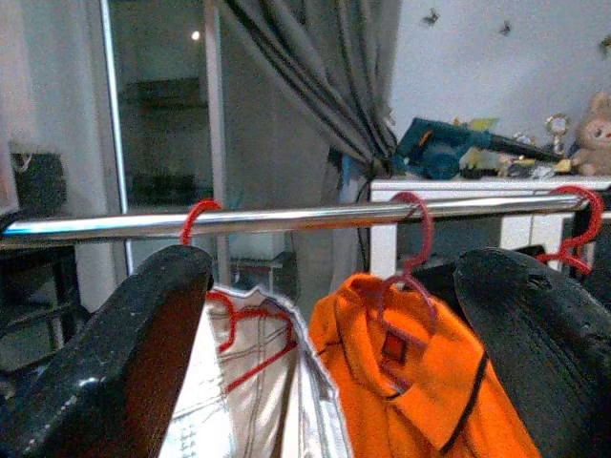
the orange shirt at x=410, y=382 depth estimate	12.9 in.
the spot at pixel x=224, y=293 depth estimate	12.7 in.
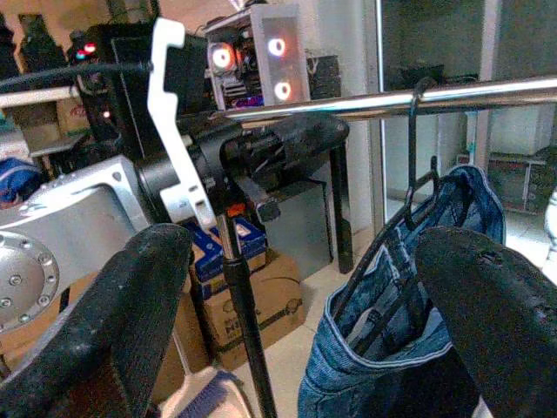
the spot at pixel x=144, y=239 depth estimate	3.3 in.
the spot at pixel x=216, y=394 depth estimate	39.0 in.
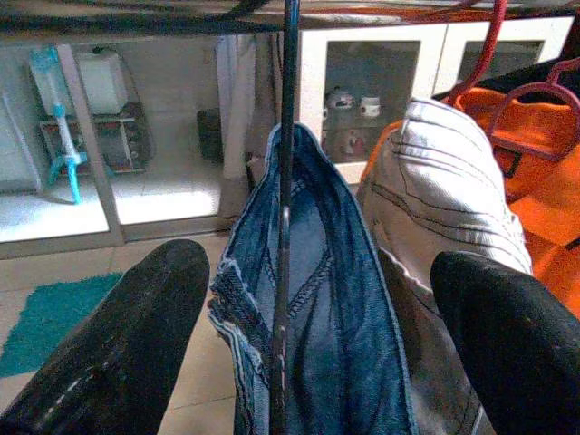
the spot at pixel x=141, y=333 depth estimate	2.6 in.
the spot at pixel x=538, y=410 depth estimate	2.5 in.
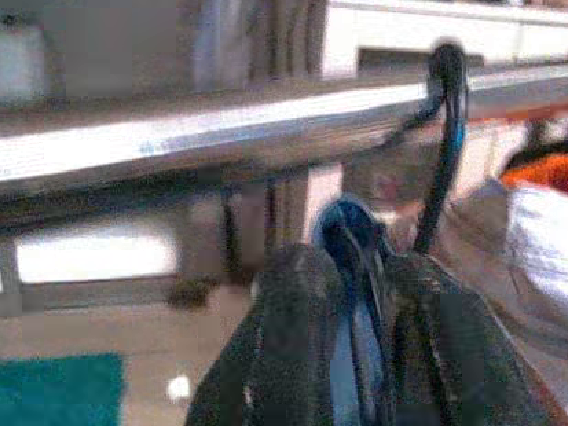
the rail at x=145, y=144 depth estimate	4.1 in.
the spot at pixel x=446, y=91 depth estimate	5.5 in.
